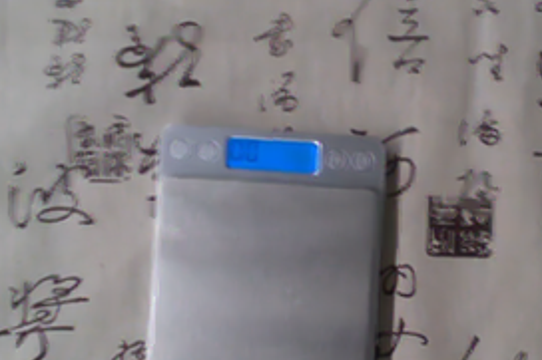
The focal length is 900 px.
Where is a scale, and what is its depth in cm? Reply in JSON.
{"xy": [270, 197], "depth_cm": 40.9}
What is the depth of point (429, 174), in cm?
41.6
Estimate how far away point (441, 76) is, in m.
0.417
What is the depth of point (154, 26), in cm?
41.9
